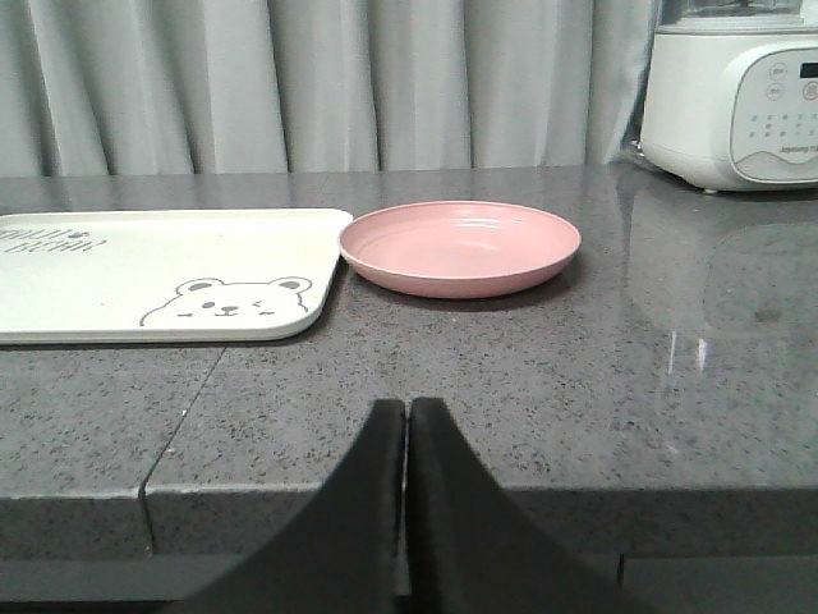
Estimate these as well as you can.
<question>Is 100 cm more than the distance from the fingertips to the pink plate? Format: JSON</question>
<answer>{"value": true}</answer>
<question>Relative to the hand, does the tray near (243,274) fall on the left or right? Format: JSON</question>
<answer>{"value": "left"}</answer>
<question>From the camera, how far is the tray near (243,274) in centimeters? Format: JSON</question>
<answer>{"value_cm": 52}</answer>
